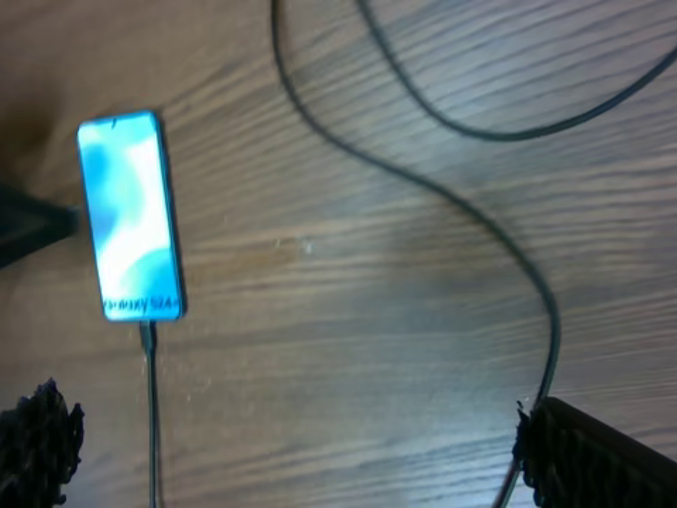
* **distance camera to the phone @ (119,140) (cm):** 34.3
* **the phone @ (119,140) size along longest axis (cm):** 15.6
